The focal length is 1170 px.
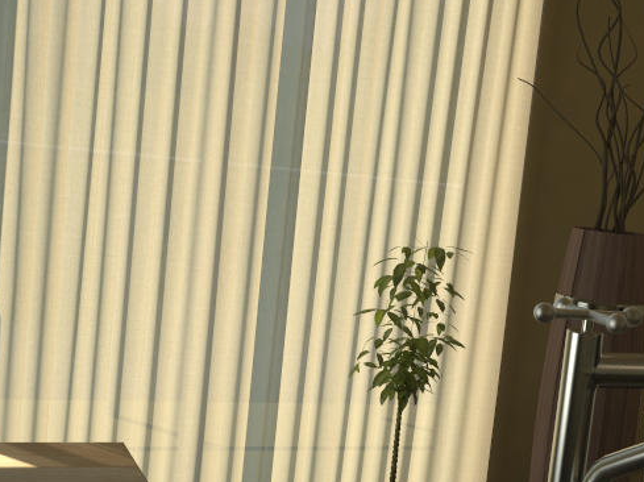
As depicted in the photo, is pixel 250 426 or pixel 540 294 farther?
pixel 540 294

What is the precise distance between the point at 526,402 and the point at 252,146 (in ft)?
3.74

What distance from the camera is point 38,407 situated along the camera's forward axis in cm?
294

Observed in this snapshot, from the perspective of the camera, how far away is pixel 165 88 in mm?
2960

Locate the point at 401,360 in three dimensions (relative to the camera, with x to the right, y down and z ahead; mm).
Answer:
(174, 263, 2561)

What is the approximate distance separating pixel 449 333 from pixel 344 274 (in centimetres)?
37

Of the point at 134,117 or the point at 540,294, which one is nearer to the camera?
the point at 134,117

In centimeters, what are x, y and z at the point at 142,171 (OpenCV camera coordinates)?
(-44, -17, 296)

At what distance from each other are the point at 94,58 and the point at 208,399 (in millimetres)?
909

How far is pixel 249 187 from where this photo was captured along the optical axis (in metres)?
3.07

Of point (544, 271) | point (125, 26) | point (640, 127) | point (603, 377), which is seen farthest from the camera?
point (544, 271)

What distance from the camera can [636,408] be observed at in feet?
8.68

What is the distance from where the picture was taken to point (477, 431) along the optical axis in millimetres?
3365

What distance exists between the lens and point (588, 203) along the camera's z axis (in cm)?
344

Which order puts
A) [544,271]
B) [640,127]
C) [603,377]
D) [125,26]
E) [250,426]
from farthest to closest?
[544,271] → [250,426] → [125,26] → [640,127] → [603,377]

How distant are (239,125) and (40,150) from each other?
49 centimetres

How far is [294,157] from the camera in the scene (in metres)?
3.08

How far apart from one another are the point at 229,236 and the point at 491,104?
2.70ft

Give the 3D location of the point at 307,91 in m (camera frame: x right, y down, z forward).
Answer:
(-0.04, -0.39, 3.08)

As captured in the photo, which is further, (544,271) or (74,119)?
(544,271)

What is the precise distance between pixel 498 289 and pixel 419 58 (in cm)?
69

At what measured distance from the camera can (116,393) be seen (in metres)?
3.02

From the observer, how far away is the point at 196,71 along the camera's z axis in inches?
117
